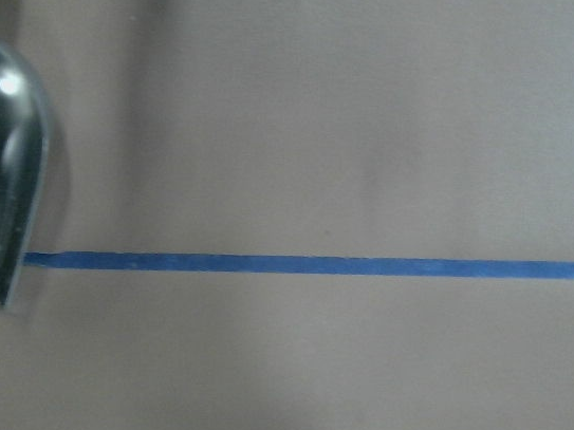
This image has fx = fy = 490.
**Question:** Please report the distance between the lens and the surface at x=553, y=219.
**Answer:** 0.276 m

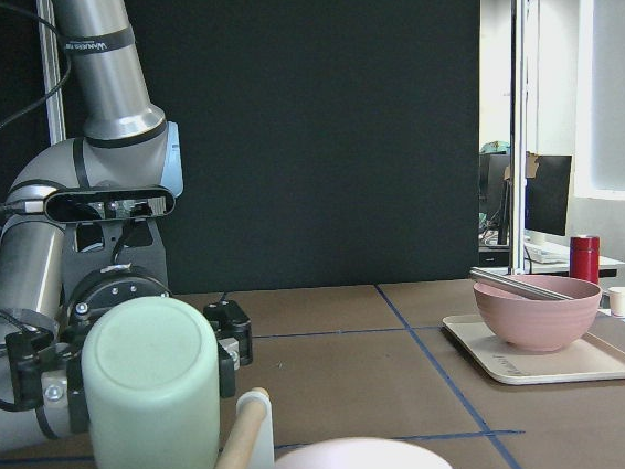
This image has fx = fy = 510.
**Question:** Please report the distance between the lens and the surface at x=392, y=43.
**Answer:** 1.320 m

